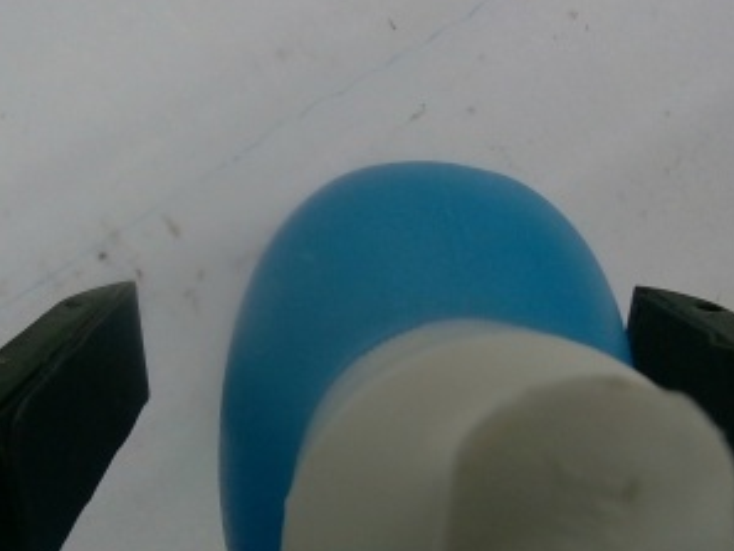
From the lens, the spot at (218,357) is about 220 mm away.
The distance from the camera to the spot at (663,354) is 91 mm.
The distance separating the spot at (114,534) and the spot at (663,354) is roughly 221 mm.
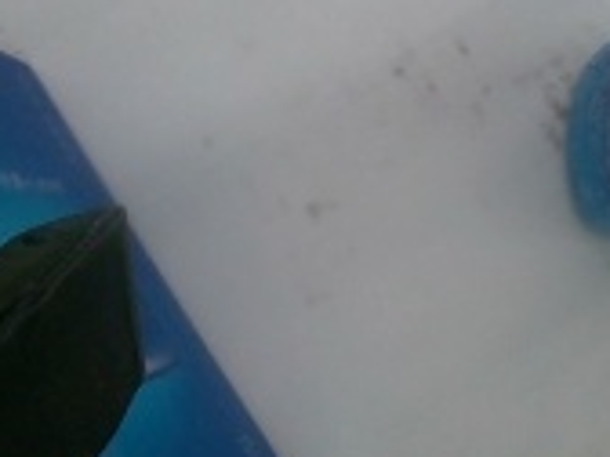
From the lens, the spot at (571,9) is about 353 mm away.
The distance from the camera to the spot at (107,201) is 364 mm.
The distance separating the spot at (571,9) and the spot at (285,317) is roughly 198 mm.
